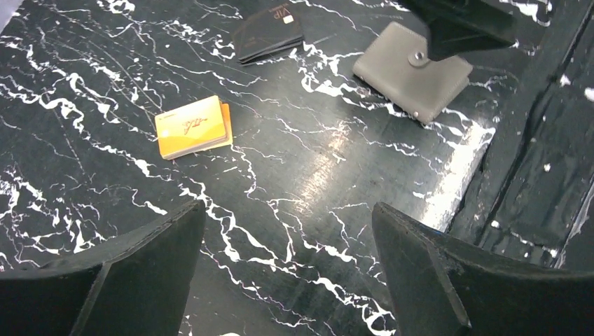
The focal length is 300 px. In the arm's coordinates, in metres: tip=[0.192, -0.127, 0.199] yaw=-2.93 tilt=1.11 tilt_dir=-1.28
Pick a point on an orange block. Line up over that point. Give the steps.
Orange block: at (192, 126)
Going straight down, the gripper lands at: (317, 224)
Offset right in the image ≈ -0.147 m
Offset up in the image ≈ 0.117 m
Image right, in the arm's axes = (cos(yaw), sin(yaw)) = (cos(-2.93), sin(-2.93)) = (-0.978, -0.210)
Image up, in the arm's axes = (-sin(yaw), cos(yaw)) = (0.210, -0.978)
Move = offset right × image right + offset up × image up = -0.147 × (-0.978, -0.210) + 0.117 × (0.210, -0.978) = (0.168, -0.084) m
Target = tip + move = (0.192, -0.127) + (0.168, -0.084) = (0.360, -0.211) m
Distance to move = √(0.168² + (-0.084)²) = 0.188 m
Already lined up (within 0.02 m)? 0.188 ≥ 0.02, so no
